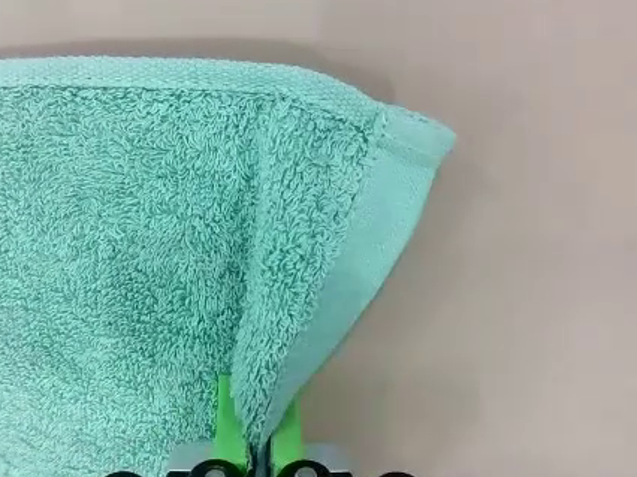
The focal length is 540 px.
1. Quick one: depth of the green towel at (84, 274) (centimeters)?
I'd estimate 12.9 centimeters.
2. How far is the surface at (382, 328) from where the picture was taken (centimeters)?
The depth is 15.1 centimeters.
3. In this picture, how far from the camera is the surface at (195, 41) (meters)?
I'd say 0.121 meters.
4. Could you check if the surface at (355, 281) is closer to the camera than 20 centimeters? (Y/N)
Y
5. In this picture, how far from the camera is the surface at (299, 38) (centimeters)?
12.3 centimeters or so.
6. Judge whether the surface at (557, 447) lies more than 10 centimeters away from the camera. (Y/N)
Y
